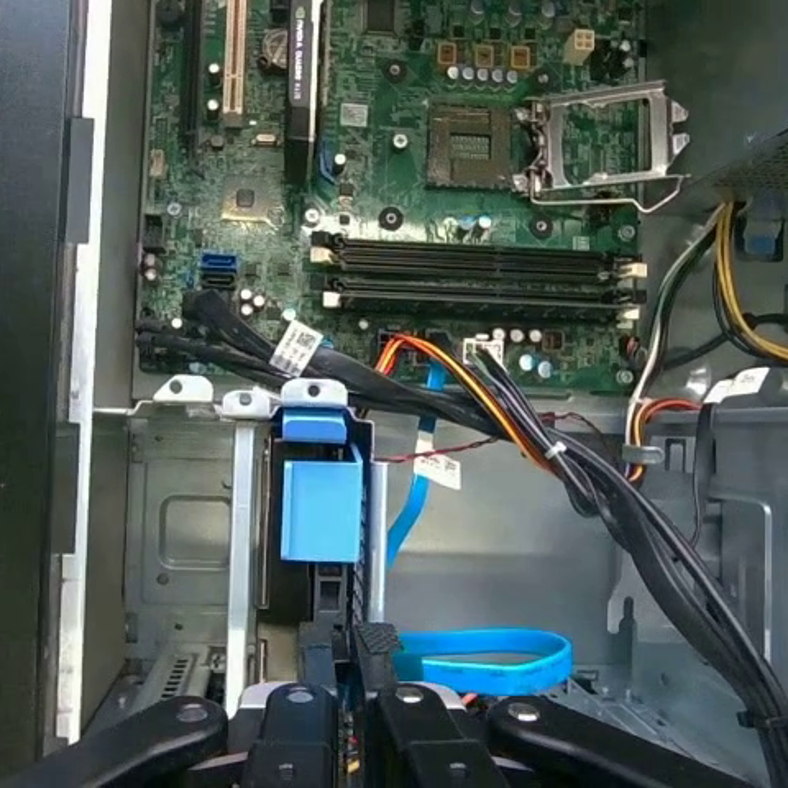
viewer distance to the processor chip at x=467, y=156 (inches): 13
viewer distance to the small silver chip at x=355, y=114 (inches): 13
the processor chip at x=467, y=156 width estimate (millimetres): 40
